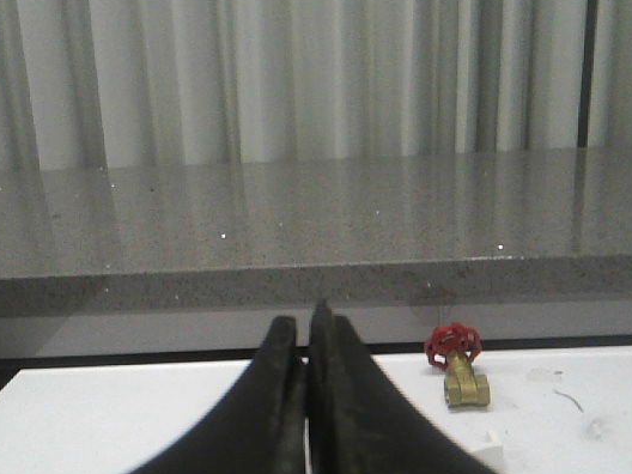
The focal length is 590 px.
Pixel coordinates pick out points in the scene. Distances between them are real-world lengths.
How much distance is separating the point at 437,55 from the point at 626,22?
35.7 centimetres

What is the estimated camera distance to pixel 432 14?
3.664 ft

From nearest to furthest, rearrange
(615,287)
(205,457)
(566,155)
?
(205,457) < (615,287) < (566,155)

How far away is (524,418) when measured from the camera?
0.475 metres

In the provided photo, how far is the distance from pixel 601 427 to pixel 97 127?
104.9 centimetres

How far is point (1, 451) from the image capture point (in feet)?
1.527

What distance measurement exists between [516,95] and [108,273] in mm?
878

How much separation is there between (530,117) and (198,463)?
48.23 inches

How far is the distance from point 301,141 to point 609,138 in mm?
619

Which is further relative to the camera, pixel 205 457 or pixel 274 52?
pixel 274 52

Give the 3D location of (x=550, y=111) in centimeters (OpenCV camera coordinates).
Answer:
(45.8, -24.5, 115.3)

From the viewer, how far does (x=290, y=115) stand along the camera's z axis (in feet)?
3.904

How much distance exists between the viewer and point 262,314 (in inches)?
23.15

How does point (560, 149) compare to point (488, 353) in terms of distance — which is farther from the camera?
point (560, 149)

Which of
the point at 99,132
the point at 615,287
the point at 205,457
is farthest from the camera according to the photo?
the point at 99,132

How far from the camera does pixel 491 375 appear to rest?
21.30 inches

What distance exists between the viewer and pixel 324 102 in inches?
45.37

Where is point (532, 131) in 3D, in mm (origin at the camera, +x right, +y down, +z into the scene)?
(435, -213, 1184)

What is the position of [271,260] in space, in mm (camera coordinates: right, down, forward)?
(-45, 23, 587)

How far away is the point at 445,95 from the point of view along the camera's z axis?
3.813ft

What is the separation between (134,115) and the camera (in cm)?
115.2

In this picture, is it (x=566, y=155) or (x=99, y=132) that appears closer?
(x=566, y=155)

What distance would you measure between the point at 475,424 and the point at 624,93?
0.944 m
